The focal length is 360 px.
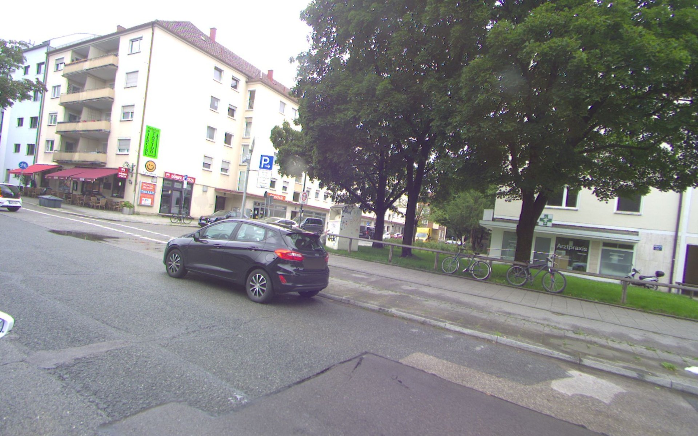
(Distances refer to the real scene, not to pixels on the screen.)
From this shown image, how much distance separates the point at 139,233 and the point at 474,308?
15360 mm

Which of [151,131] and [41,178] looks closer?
[151,131]

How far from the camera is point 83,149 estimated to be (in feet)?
110

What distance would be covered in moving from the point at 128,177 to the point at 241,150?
11.1 meters

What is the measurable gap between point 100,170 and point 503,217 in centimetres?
3268

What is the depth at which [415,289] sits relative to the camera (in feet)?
31.5

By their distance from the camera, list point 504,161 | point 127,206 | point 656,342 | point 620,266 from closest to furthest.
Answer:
point 656,342 → point 504,161 → point 620,266 → point 127,206

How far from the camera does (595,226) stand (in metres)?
23.3

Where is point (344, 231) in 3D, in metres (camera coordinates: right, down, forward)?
(-0.30, 0.15, 16.83)

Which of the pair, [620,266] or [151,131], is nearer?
[620,266]

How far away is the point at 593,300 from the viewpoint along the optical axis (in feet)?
35.7

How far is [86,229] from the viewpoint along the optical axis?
1539cm

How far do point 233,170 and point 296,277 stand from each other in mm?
32870

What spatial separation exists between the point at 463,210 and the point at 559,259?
1732cm

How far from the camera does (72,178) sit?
29.3 metres

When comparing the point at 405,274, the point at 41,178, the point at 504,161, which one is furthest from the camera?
the point at 41,178

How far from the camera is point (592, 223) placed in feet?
76.7

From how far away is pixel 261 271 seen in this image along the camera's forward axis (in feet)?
21.5

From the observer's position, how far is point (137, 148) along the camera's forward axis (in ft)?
95.0

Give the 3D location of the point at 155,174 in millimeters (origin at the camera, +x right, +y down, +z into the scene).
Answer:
(-16097, -4252, 29592)

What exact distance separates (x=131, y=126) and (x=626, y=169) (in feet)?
110

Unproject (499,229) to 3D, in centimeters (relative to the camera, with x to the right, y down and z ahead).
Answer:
(1085, 9, 2611)
